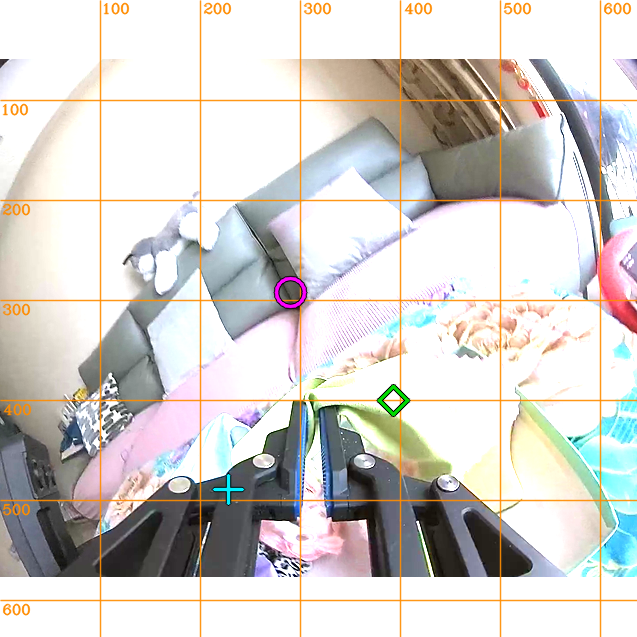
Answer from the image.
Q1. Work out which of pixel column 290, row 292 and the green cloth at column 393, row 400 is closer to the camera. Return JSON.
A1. {"answer": "green cloth at column 393, row 400"}

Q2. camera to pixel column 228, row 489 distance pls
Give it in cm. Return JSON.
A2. {"answer_cm": 5.9}

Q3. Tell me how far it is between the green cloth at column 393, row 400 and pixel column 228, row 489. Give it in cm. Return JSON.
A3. {"answer_cm": 7.6}

